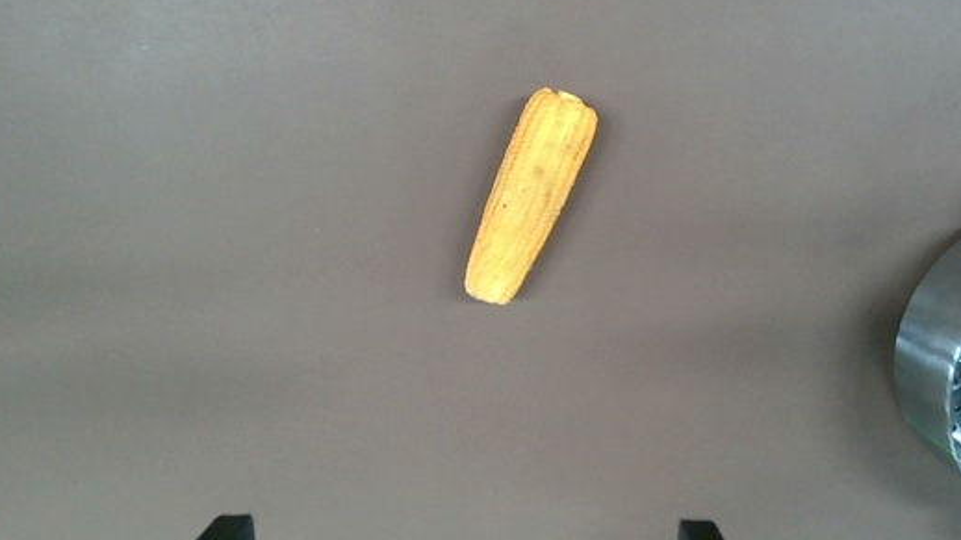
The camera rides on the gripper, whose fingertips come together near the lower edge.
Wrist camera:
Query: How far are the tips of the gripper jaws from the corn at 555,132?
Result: The gap is 0.350 metres.
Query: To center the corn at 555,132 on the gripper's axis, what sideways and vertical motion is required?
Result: It's 0.037 metres right and 0.117 metres up in the gripper's frame.
